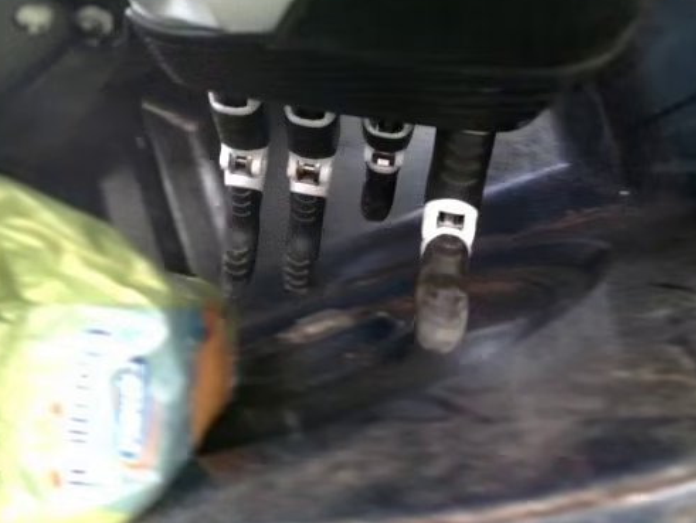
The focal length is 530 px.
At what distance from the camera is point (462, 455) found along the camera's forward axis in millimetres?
68

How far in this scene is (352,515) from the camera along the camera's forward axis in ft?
0.203

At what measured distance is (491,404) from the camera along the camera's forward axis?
81 millimetres

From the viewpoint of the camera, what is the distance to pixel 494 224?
329 mm

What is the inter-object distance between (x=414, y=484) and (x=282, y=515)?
0.061 ft

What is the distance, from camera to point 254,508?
72 millimetres

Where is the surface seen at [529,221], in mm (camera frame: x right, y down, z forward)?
(114, -25, 320)

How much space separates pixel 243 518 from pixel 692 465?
2.25 inches

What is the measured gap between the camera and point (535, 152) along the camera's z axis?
0.322 m

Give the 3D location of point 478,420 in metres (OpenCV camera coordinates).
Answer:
(0.020, 0.024, 0.077)

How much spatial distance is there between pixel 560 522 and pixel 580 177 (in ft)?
0.992

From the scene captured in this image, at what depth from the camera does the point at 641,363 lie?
2.87 inches

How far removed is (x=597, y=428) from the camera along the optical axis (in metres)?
0.060

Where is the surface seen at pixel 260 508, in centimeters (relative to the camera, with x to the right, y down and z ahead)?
(-1.3, 3.5, 7.1)

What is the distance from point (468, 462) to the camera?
0.065 metres
